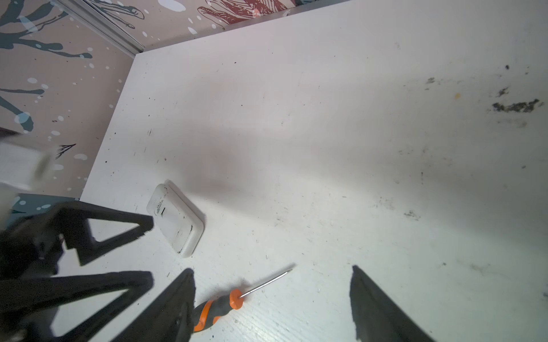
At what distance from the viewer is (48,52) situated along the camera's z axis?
475mm

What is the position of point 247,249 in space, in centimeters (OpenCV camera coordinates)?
(-3.2, 9.6, 24.1)

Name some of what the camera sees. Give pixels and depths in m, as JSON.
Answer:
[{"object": "face-down remote", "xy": [175, 219], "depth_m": 0.295}]

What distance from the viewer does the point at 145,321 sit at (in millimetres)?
63

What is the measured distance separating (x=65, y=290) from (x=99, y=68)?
2.187 ft

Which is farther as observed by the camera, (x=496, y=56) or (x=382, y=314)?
(x=496, y=56)

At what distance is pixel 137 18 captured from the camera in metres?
0.490

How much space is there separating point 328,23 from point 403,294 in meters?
0.308

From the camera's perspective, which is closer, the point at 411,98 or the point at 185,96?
the point at 411,98

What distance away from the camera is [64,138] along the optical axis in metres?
0.522

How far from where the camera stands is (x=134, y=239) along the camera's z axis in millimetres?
225

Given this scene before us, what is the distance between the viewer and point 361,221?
0.190m

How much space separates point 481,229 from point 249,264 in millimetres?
219

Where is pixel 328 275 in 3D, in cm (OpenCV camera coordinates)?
(5.5, 10.0, 19.2)

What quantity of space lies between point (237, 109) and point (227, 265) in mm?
215

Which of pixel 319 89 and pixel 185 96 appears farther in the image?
pixel 185 96

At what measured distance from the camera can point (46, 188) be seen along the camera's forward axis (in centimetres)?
51.1

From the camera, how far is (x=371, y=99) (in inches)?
8.38
